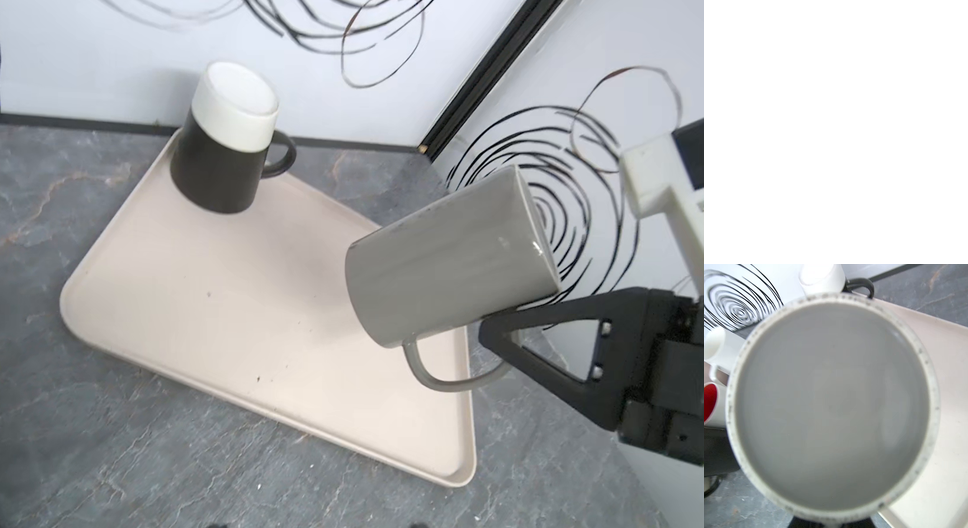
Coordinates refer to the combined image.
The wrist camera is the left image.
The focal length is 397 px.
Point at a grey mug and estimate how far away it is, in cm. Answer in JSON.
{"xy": [448, 262], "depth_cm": 23.0}
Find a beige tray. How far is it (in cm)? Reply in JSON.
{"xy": [214, 323], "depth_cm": 33.8}
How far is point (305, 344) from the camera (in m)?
0.371
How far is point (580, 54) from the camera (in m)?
0.538
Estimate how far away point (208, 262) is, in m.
0.365
